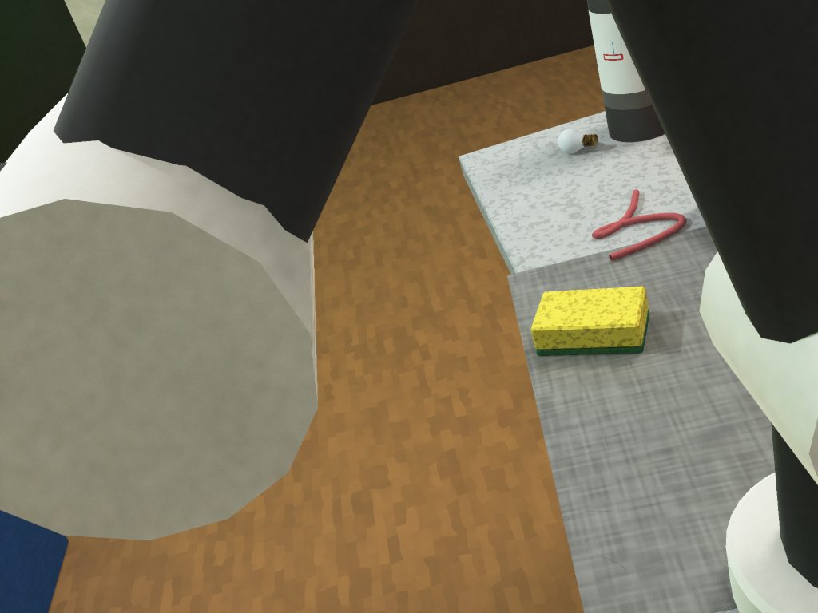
Which of the two, the sponge @ (591, 322) or the bulb @ (575, 140), is further from the camera? -> The bulb.
How much more depth does the spot at pixel (440, 73) have than the spot at pixel (149, 547), in cm? -> Approx. 189 centimeters.
Between the spot at pixel (569, 310) and the spot at pixel (619, 99), which is at greater depth? -> The spot at pixel (619, 99).
